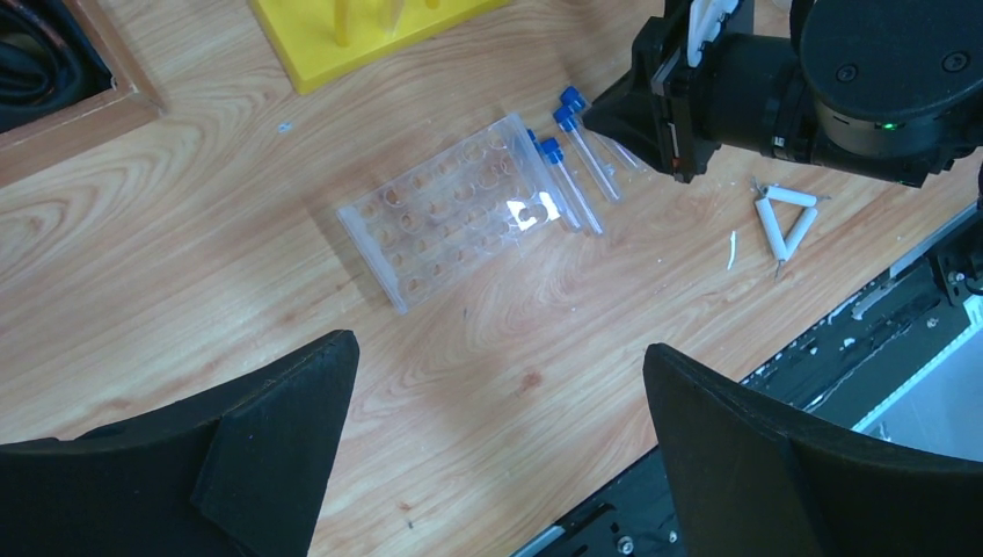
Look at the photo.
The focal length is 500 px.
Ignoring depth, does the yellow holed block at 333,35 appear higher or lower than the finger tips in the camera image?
Higher.
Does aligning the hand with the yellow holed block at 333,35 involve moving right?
No.
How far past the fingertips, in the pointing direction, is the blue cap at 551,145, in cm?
23.0 centimeters.
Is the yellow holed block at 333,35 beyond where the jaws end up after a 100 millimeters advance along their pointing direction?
Yes.
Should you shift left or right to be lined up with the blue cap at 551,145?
Right.
